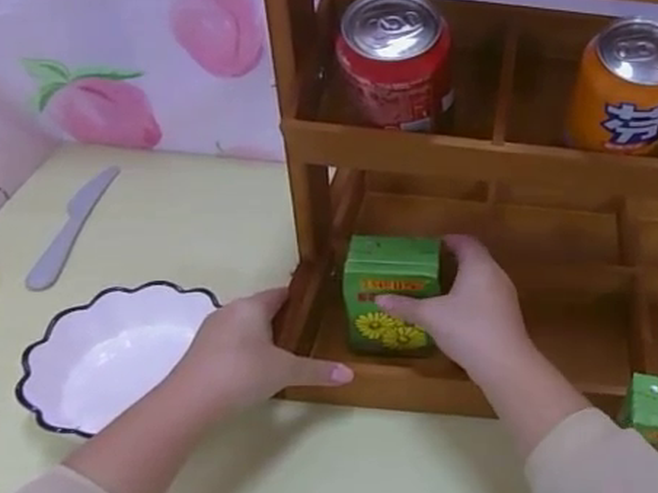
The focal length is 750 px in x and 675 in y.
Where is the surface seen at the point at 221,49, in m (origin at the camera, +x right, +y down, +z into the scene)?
(-0.094, -0.195, 0.700)

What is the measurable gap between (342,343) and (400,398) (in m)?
0.101

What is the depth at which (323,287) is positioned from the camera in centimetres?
62.3

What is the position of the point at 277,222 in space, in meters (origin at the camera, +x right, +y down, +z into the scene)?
(-0.047, -0.026, 0.761)

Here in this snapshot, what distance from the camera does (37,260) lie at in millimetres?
718

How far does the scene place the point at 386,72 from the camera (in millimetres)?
409

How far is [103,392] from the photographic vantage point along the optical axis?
0.624m

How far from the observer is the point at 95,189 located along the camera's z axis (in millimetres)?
794

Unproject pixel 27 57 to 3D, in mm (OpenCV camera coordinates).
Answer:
(-259, -187, 735)

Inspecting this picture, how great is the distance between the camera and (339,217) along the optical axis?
67.1 cm

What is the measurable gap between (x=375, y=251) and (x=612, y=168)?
0.609 ft

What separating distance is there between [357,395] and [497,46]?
28.6 centimetres

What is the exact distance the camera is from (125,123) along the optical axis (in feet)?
2.643

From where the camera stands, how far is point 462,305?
475 millimetres

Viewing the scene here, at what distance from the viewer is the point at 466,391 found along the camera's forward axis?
51.2cm

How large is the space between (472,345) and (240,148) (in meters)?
0.429
